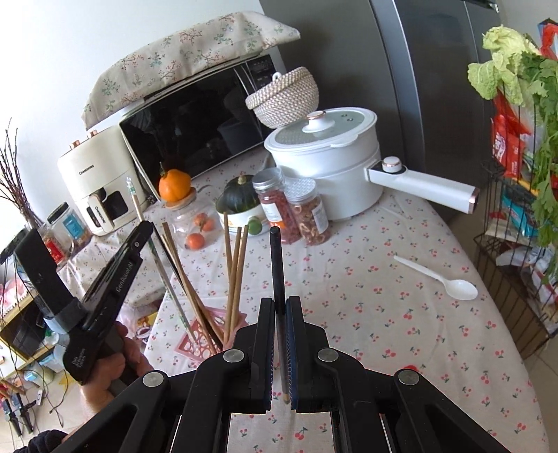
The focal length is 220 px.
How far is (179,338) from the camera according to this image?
422 mm

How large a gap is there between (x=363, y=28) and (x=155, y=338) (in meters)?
0.866

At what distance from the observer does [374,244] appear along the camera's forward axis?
45.0 cm

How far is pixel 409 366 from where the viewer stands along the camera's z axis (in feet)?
0.865

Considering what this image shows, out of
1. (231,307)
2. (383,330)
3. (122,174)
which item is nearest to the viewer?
(231,307)

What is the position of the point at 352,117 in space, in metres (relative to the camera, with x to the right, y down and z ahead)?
(0.151, -0.243, 0.480)

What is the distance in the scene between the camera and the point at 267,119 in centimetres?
55.7

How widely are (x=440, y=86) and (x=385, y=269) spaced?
0.534 meters

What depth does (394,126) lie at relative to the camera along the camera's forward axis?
613 mm

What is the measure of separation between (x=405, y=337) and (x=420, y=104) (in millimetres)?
525

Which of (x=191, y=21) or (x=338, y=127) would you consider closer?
(x=338, y=127)

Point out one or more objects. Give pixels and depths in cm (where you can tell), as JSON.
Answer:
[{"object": "spoon", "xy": [447, 284], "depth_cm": 32.1}, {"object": "matt black stick", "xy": [278, 265]}, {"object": "pot", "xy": [335, 164], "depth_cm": 43.6}, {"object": "tablecloth", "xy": [384, 279], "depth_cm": 38.7}]

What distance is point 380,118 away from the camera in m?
0.642

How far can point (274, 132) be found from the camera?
55.1 centimetres

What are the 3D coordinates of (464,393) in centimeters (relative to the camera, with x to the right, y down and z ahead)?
(21.7, 18.9, 19.9)

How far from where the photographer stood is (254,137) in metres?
0.713

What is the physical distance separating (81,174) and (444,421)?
0.837 meters

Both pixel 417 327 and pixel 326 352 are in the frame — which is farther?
pixel 417 327
